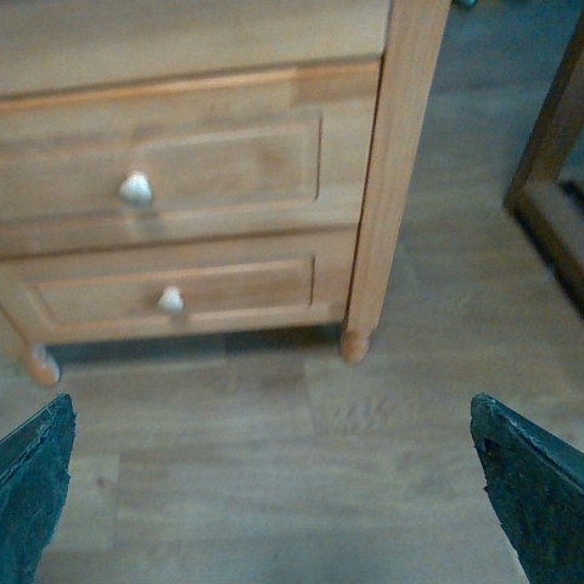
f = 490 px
**Given that the round pale knob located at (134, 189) won't move, must the drawer located at (259, 282) go left or right to reach it?**
Left.

**Which way in the image, up or down, should the robot move the drawer located at (259, 282) to put it at the round pale knob?**
Up.

